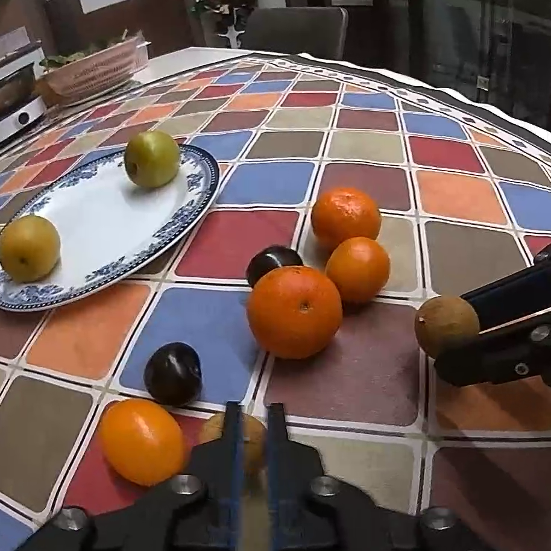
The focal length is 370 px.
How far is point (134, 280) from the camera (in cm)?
22.6
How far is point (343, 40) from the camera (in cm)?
60.4
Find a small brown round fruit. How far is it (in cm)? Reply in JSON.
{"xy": [444, 320], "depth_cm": 13.2}
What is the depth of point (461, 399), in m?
0.144
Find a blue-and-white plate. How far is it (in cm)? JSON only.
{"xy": [113, 225], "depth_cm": 27.0}
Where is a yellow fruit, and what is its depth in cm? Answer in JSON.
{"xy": [29, 243], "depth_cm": 21.7}
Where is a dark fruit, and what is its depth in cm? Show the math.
Pixel: (173, 372)
Edge pixels: (172, 342), (172, 405)
Size in the image = 405 - 342 = 63 px
Physical size ≈ 2.7 cm
Distance = focal length * physical size / size in the image = 370 * 2.7 / 63 = 15.9 cm
